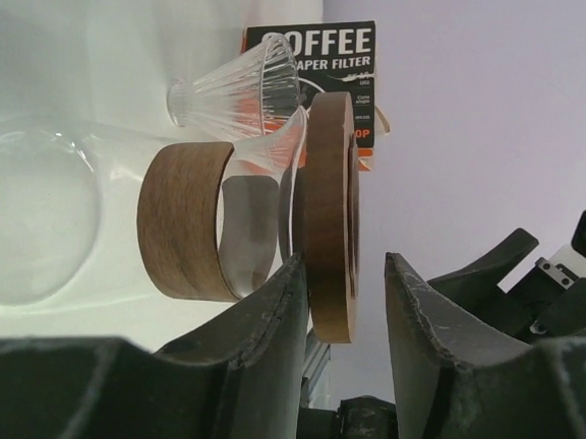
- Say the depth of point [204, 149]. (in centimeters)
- I'd estimate 16.9 centimeters.
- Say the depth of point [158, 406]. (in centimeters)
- I'd estimate 4.3 centimeters.
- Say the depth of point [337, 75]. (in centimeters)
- I'd estimate 40.8 centimeters.
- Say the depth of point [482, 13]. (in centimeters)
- I'd estimate 76.5 centimeters.
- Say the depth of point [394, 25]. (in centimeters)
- I'd estimate 81.1 centimeters.
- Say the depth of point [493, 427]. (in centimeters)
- I'd estimate 4.5 centimeters.
